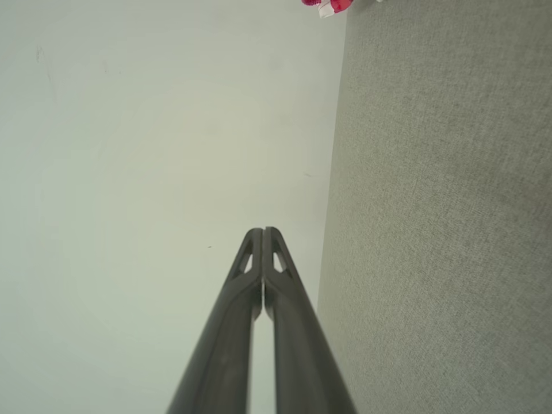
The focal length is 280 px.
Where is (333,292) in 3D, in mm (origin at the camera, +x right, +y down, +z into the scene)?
(89, 131, 422)

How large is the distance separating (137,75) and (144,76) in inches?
0.54

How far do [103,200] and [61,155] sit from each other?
111 millimetres

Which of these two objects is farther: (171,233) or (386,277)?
(171,233)

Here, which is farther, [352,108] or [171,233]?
[171,233]

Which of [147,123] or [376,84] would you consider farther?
[147,123]

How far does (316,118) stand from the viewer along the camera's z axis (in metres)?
0.590

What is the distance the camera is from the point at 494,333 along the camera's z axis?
5.86 inches

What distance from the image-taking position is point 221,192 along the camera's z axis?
0.629 meters

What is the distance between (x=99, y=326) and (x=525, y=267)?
0.796m

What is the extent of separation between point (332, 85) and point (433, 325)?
494 millimetres

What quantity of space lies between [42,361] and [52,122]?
0.589m

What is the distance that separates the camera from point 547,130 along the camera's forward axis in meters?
0.126

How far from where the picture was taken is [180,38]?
52.5cm

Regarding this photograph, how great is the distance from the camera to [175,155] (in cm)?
59.9

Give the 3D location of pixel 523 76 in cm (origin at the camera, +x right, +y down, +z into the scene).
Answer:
(12.1, -6.4, 13.6)

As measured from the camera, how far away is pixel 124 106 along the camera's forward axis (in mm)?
552

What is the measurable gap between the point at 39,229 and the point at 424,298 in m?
0.711

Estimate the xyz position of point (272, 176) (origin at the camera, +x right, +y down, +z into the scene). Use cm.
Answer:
(-0.8, -6.8, 63.0)

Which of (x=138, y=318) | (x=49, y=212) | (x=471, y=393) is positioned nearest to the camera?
(x=471, y=393)

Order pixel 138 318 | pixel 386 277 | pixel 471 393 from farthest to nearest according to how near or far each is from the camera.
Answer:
pixel 138 318, pixel 386 277, pixel 471 393

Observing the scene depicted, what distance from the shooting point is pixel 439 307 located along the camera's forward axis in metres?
0.190

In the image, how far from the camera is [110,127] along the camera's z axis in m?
0.544
